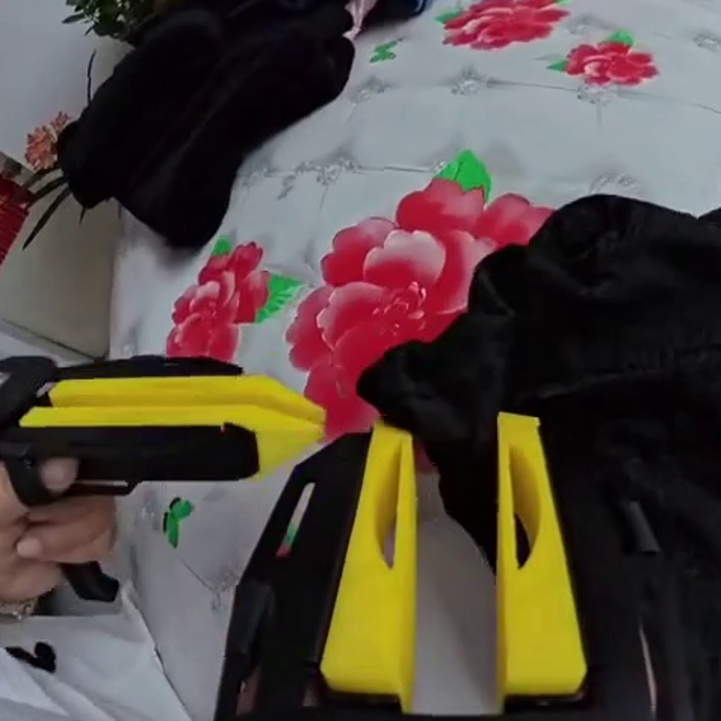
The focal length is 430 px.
> What's the depth of the spot at (284, 256) in this frame?
(1) 152.4 cm (2) 30.8 cm (3) 52.5 cm (4) 89.4 cm
2
> What distance separates the spot at (449, 653) from the spot at (449, 148)?
(1) 29.5 cm (2) 16.7 cm (3) 52.0 cm
1
> In this image, which is closer: the spot at (318, 117) or the spot at (439, 686)?
(1) the spot at (318, 117) (2) the spot at (439, 686)
2
> depth of the spot at (609, 637)
(1) 5.0 cm (2) 2.4 cm (3) 22.8 cm (4) 10.7 cm
1
> Looking at this photo, what's the depth of the spot at (449, 653)?
(1) 56.5 cm (2) 36.2 cm (3) 23.2 cm (4) 14.8 cm
4
> How far away does the spot at (449, 148) sit from the point where this was shot?
(1) 18.5 cm (2) 27.1 cm (3) 39.7 cm (4) 12.7 cm
2
> What is the distance between the camera and the spot at (416, 126)?
(1) 19.1 cm (2) 30.0 cm (3) 47.1 cm
2
